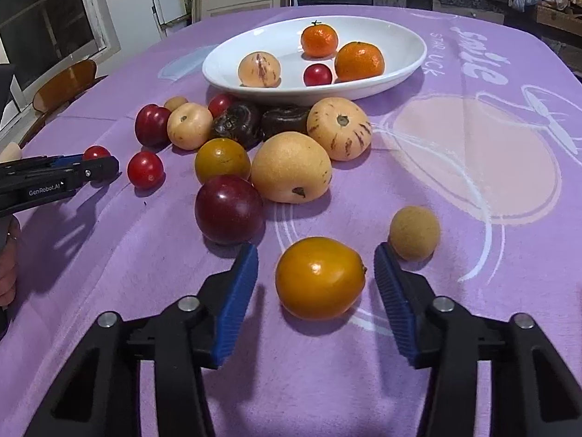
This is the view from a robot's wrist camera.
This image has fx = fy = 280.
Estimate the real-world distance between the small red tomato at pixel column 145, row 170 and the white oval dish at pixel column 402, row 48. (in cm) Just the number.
31
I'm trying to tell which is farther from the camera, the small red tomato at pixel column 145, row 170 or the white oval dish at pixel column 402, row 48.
white oval dish
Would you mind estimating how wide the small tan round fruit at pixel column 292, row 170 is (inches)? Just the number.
2
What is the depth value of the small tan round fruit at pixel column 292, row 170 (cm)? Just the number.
16
